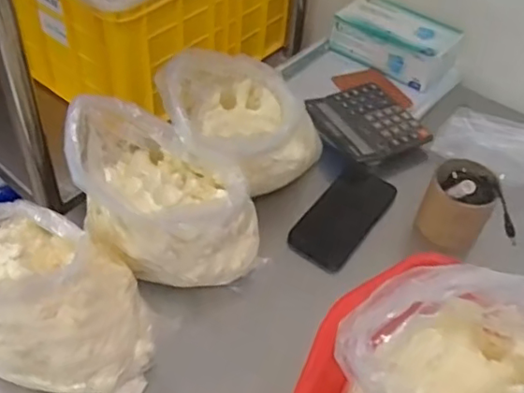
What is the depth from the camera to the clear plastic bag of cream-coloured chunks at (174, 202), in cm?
64.2
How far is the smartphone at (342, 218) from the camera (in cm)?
78.7
